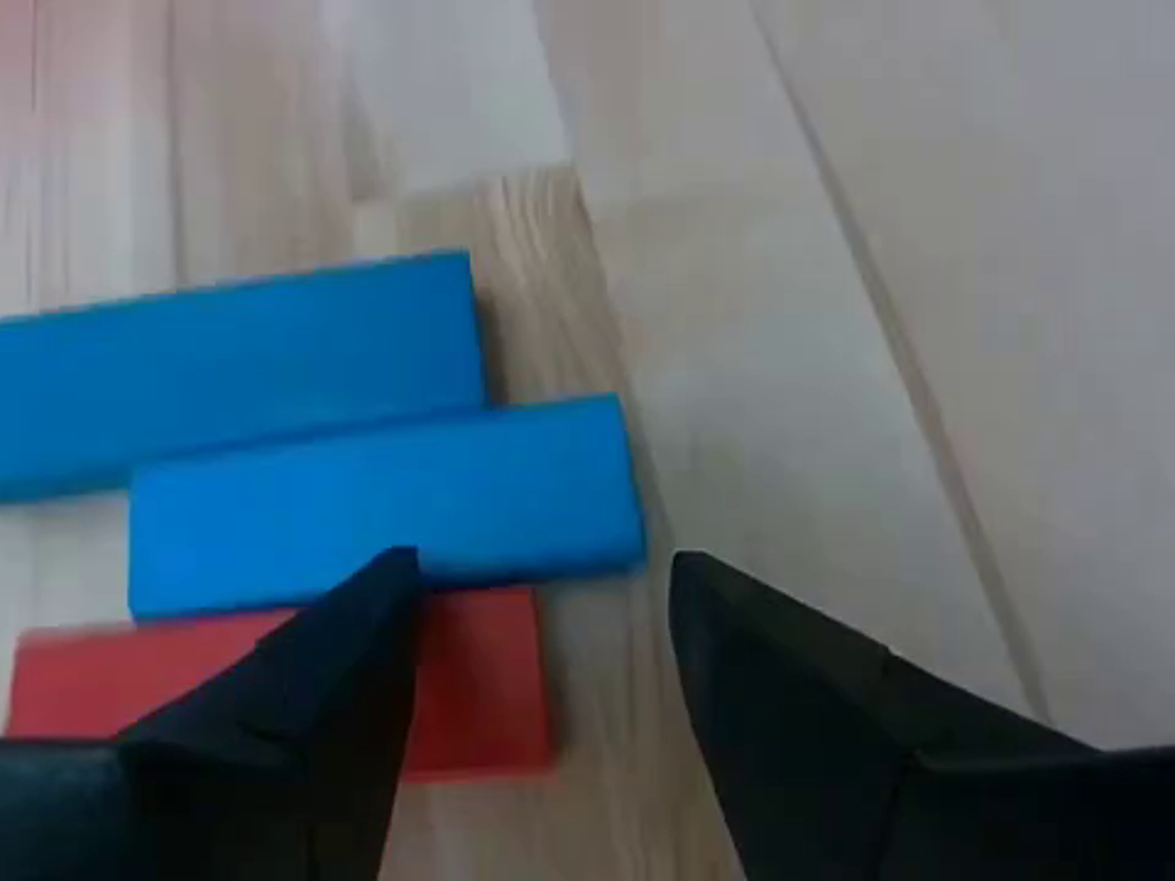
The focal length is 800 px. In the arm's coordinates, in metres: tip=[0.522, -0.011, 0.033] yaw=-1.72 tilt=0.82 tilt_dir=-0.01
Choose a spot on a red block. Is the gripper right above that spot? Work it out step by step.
Red block: pixel (495, 683)
Spot straight below the gripper: (552, 592)
Offset right in the picture ≈ -0.008 m
Offset up in the picture ≈ -0.012 m
Picture right, in the arm's axes = (cos(yaw), sin(yaw)) = (cos(-1.72), sin(-1.72)) = (-0.149, -0.989)
Picture up, in the arm's axes = (-sin(yaw), cos(yaw)) = (0.989, -0.149)
Move = offset right × picture right + offset up × picture up = -0.008 × (-0.149, -0.989) + (-0.012) × (0.989, -0.149) = (-0.011, 0.010) m
Target = tip + move = (0.522, -0.011) + (-0.011, 0.010) = (0.511, -0.001) m
Length of the move = √((-0.011)² + 0.010²) = 0.015 m
Lined up (within 0.02 m)? 0.015 < 0.02, so yes
